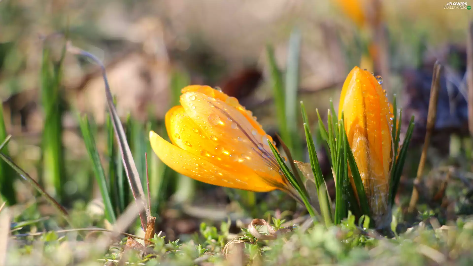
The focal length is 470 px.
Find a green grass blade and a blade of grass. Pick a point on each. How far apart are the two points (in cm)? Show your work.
Green grass blade: pixel (52, 126), depth ≈ 20.0 cm
Blade of grass: pixel (121, 142), depth ≈ 15.0 cm
Difference across the image ≈ 4.2 cm
Depth difference = 20.0 − 15.0 = 5.0 cm
Straight-line distance = √(difference across the image² + depth difference²) = √(4.2² + 5.0²) = 6.5 cm
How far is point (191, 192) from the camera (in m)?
0.212
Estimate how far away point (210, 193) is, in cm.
21.9
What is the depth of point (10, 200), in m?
0.178
